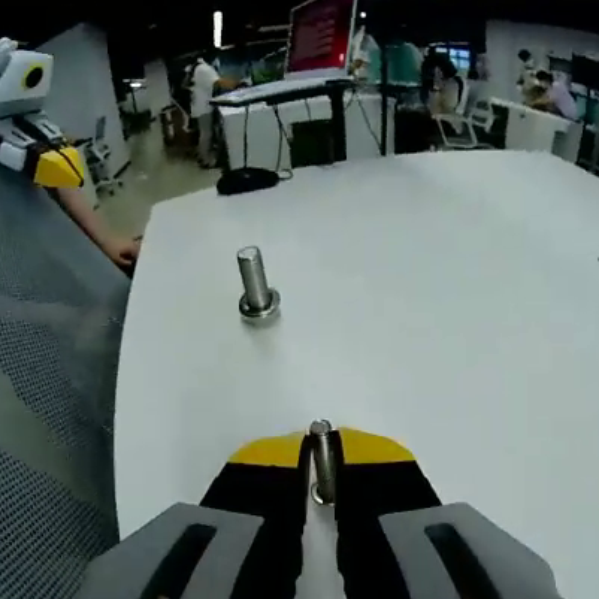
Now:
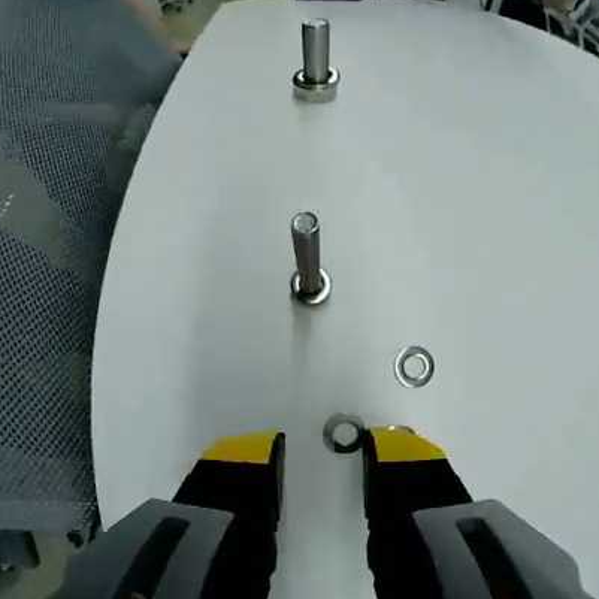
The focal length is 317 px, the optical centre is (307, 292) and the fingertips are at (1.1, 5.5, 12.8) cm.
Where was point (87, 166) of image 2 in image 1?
[51, 365]
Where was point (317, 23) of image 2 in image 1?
[250, 253]
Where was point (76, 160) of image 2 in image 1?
[41, 358]
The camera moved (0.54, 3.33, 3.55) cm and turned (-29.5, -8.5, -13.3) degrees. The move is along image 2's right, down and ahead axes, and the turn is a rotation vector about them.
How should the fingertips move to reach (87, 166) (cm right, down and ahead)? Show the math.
Match in image 1: (51, 365)
Lens distortion: too large to triangulate
Depth by eye ≈ 19.7 cm
Right of the camera ≈ -18.0 cm
Down from the camera ≈ -10.3 cm
From the fingertips = (right, down, depth) - fingertips = (-18.0, -10.3, 19.7) - (1.1, 5.5, 12.8) = (-19.1, -15.8, 6.9) cm
Between the fingers? no
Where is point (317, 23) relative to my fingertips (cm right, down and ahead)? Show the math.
Match in image 1: (250, 253)
Lens distortion: too large to triangulate
Depth by eye ≈ 15.8 cm
Right of the camera ≈ 0.7 cm
Down from the camera ≈ -18.5 cm
From the fingertips = (right, down, depth) - fingertips = (0.7, -18.5, 15.8) - (1.1, 5.5, 12.8) = (-0.4, -24.0, 3.0) cm
Between the fingers? no
